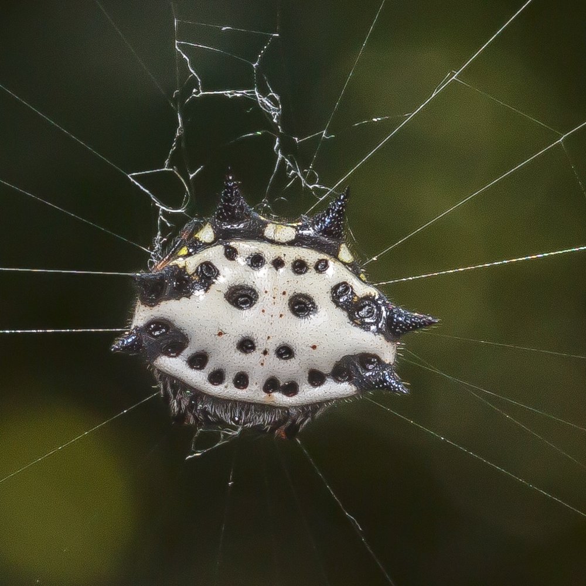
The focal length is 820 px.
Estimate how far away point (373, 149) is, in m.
0.033
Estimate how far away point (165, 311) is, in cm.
2.7
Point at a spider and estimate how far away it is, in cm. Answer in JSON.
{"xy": [264, 319], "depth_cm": 2.7}
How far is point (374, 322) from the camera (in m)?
0.028
